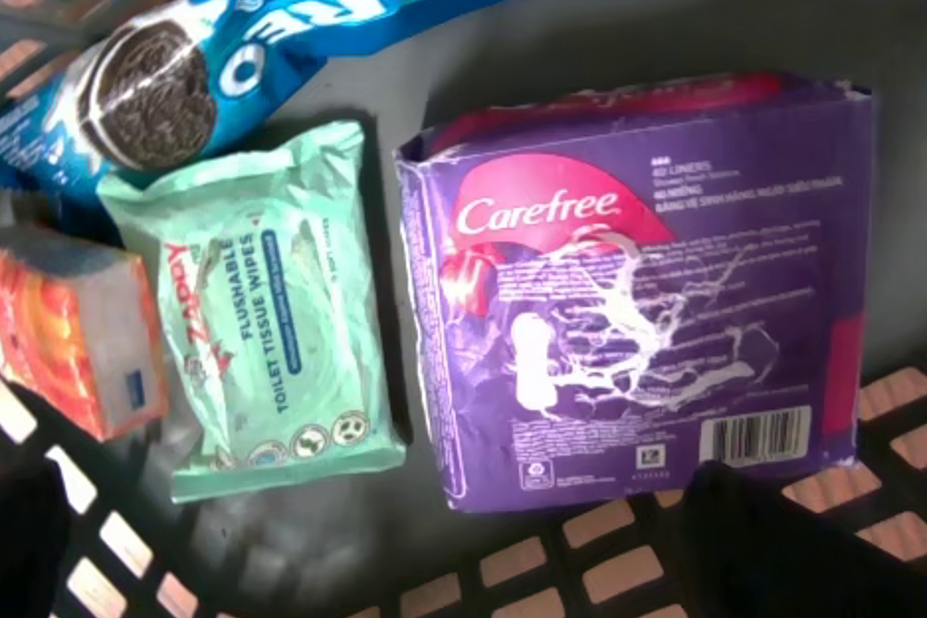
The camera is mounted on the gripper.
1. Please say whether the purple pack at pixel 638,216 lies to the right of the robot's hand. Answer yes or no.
Yes
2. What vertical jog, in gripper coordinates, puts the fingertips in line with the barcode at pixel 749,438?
2.2 inches down
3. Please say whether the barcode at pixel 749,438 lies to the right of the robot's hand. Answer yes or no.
Yes
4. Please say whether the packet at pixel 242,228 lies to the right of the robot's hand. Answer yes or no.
No
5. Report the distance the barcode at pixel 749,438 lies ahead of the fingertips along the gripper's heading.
3.0 inches
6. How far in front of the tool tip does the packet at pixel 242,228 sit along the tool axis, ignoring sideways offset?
4.4 inches
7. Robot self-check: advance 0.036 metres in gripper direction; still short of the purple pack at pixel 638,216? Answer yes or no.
Yes
